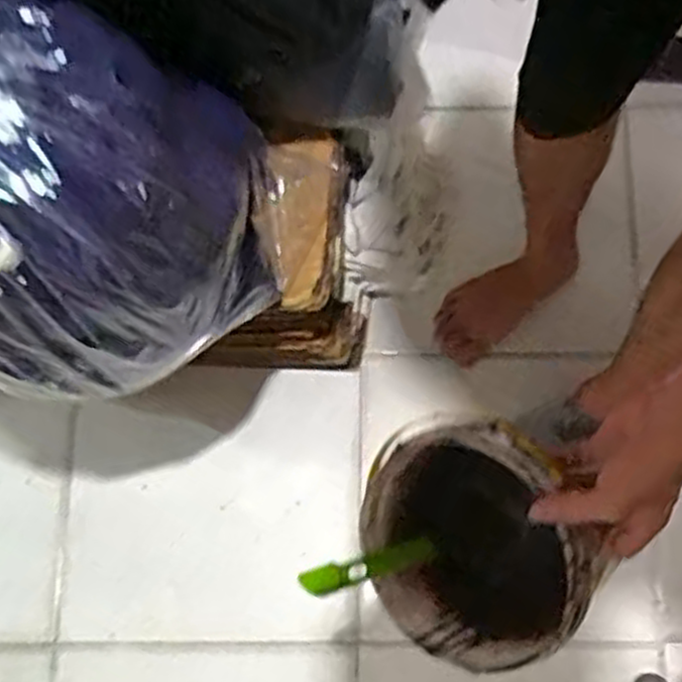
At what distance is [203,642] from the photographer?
1.038 m

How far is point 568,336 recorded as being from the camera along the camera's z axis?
48.93 inches

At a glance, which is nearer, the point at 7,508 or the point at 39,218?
the point at 39,218

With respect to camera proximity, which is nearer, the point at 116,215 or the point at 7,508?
the point at 116,215

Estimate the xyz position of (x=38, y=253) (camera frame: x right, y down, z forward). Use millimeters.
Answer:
(-226, -60, 645)

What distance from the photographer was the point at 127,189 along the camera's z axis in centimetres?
68.2

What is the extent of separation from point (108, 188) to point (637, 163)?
866 mm

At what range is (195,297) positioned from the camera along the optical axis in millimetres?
768

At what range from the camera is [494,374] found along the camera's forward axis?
118.1 cm

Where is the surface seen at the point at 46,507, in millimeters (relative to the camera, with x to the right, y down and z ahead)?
(-404, 237, 1118)

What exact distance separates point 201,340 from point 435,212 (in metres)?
0.494

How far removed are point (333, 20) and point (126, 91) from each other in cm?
28.1

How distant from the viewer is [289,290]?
0.959 meters

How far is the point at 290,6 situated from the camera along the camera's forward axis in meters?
0.846

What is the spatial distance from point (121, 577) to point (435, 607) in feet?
1.812

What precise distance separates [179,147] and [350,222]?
1.313ft

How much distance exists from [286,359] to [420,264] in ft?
0.785

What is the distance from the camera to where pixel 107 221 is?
2.205 feet

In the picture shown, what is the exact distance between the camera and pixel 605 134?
88.8 centimetres

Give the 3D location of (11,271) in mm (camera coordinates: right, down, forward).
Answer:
(-250, -47, 652)
